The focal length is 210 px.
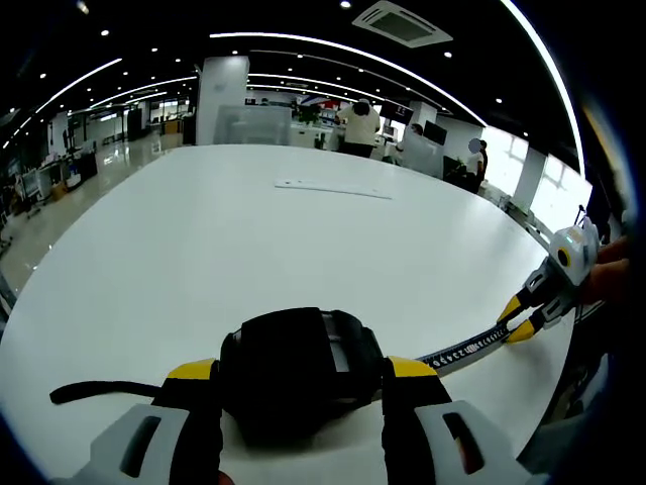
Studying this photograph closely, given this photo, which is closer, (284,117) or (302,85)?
(284,117)

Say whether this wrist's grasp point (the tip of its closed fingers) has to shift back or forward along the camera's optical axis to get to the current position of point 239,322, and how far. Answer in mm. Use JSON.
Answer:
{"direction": "forward", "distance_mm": 54}

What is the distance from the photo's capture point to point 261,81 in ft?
15.47

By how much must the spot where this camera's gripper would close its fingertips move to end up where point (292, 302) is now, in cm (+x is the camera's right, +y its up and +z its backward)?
(-2.0, 1.5, -8.1)

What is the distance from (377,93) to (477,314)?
741.4 cm

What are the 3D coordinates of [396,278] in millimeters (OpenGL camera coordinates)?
(106, -28, -249)

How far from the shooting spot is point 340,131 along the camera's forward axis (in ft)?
8.30

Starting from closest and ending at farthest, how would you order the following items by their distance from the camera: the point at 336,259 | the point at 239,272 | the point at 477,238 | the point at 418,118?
the point at 239,272 → the point at 336,259 → the point at 477,238 → the point at 418,118

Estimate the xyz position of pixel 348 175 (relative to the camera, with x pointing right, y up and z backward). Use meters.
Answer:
(0.115, 0.241, -0.605)

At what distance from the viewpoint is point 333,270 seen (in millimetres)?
244

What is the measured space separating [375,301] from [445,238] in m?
0.28

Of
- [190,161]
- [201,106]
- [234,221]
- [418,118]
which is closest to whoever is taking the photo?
[234,221]

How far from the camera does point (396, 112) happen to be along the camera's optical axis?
289.0 cm

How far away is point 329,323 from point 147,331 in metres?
0.16

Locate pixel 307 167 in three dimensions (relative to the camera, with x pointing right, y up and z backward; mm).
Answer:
(-9, 262, -600)

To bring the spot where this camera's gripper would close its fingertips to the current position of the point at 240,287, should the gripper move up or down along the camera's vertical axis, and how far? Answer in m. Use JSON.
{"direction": "up", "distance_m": 0.028}

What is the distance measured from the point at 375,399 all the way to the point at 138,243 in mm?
320

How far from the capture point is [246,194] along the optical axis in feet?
1.24

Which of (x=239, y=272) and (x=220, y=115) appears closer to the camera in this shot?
(x=239, y=272)

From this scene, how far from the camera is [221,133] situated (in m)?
1.08

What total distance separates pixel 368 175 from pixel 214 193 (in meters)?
0.51

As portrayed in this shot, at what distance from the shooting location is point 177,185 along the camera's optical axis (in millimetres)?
383

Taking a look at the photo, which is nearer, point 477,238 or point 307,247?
point 307,247

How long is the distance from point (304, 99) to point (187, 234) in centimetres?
680.4

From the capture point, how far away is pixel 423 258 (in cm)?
30.1

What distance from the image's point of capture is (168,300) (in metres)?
0.17

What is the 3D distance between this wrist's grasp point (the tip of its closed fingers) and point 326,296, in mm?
97
